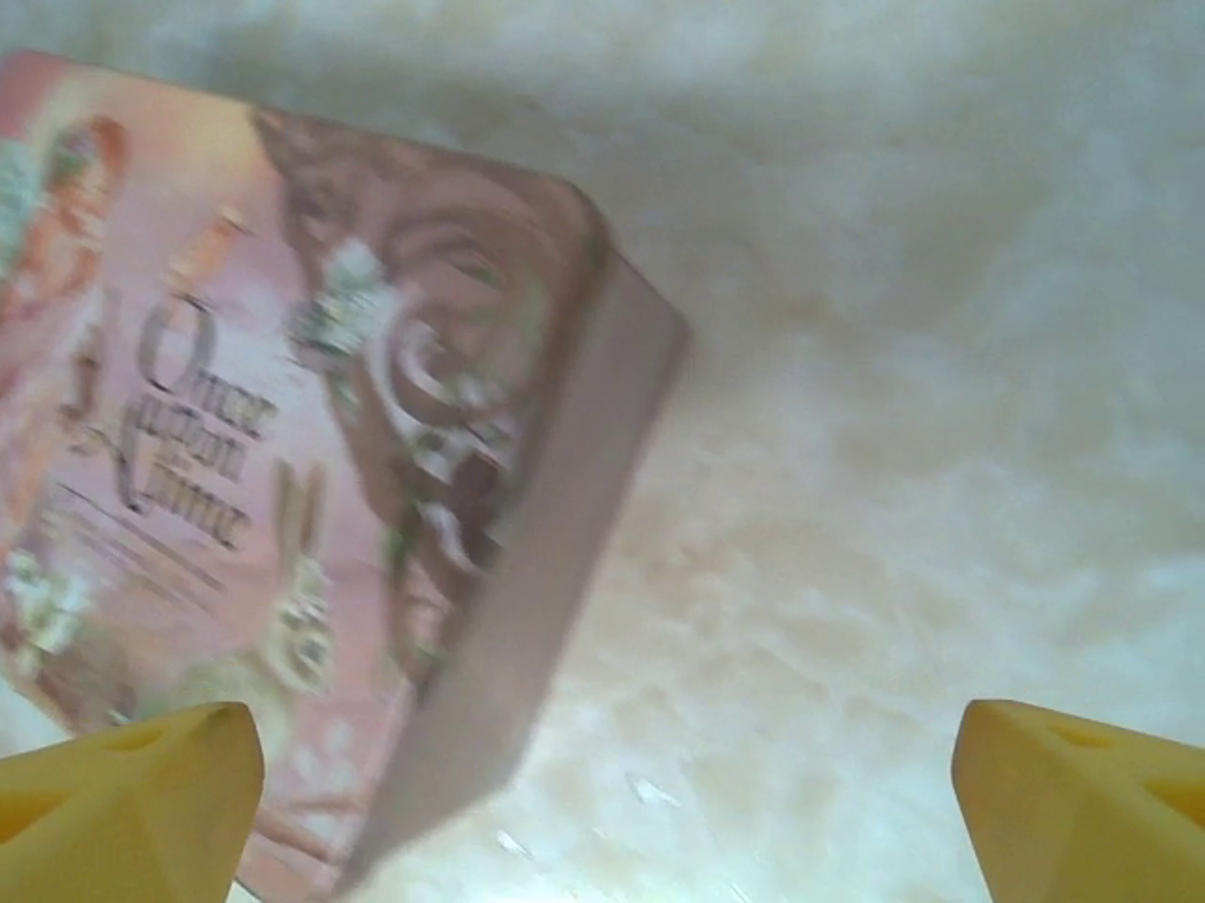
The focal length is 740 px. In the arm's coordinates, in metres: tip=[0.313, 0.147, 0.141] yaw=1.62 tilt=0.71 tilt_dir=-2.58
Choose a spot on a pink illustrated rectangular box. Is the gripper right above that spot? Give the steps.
Pink illustrated rectangular box: at (336, 377)
Spot straight below the gripper: (784, 644)
Error right in the picture ≈ -0.089 m
Error up in the picture ≈ 0.068 m
Picture right, in the arm's axes = (cos(yaw), sin(yaw)) = (cos(1.62), sin(1.62)) = (-0.049, 0.999)
Picture up, in the arm's axes = (-sin(yaw), cos(yaw)) = (-0.999, -0.049)
Move = error right × picture right + error up × picture up = -0.089 × (-0.049, 0.999) + 0.068 × (-0.999, -0.049) = (-0.064, -0.092) m
New position = tip + move = (0.313, 0.147) + (-0.064, -0.092) = (0.249, 0.055) m
Distance to move = √((-0.064)² + (-0.092)²) = 0.112 m
Lined up (within 0.02 m)? 0.112 ≥ 0.02, so no
